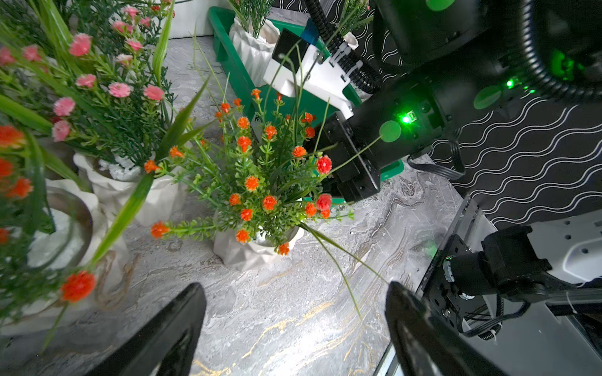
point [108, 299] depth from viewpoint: 188 millimeters.
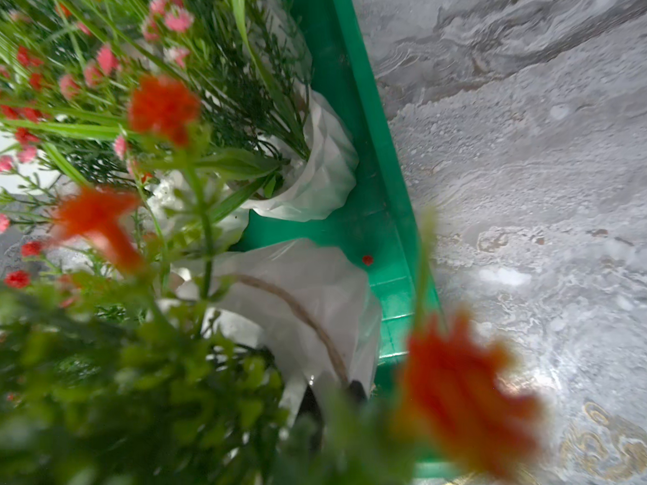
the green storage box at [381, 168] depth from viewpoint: 171 millimeters.
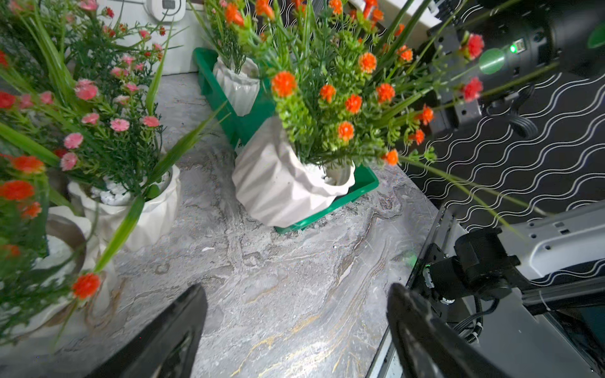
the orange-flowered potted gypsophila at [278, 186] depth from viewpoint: 173 millimeters.
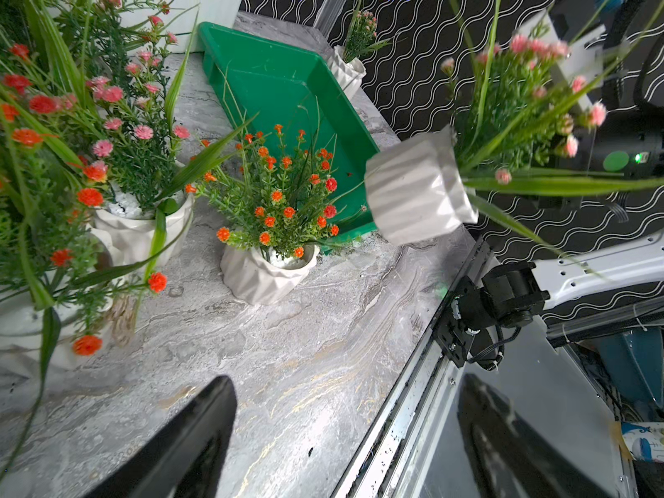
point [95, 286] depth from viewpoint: 164 millimeters.
